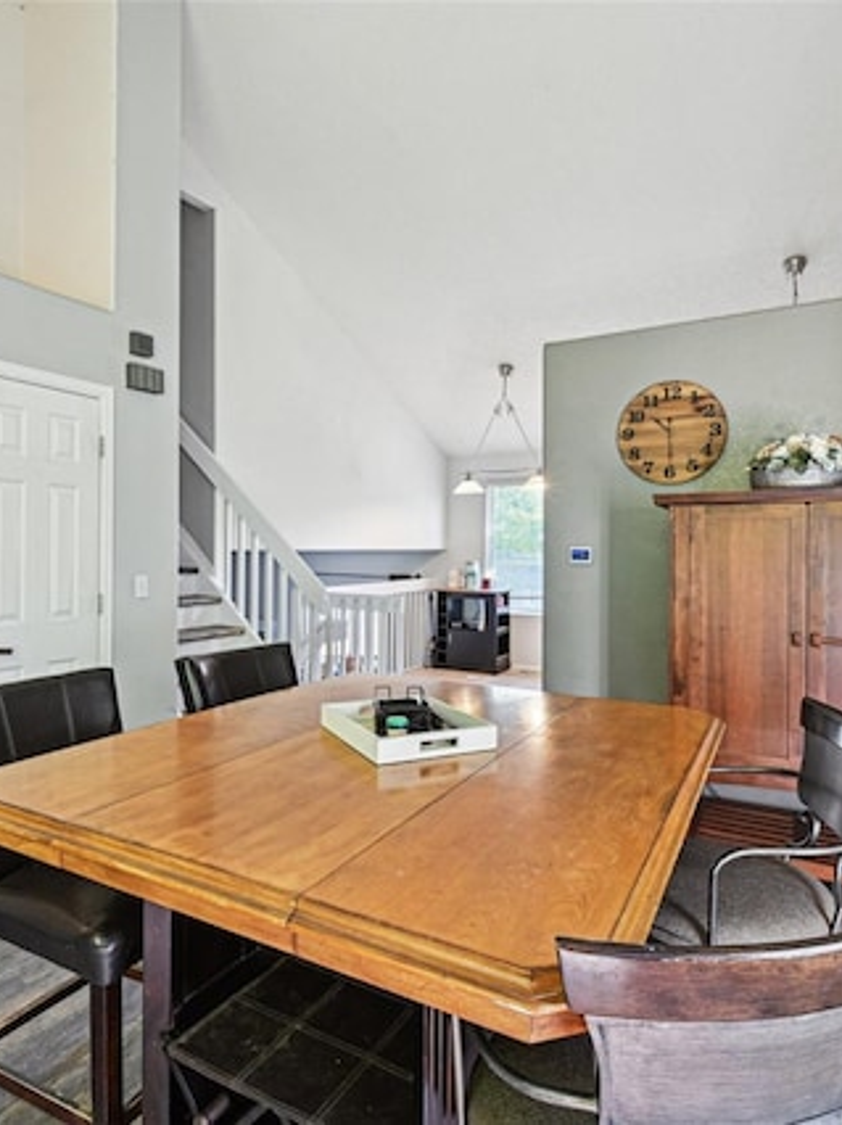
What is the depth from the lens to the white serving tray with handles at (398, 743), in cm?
161.7
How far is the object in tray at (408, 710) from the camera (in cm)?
166.6
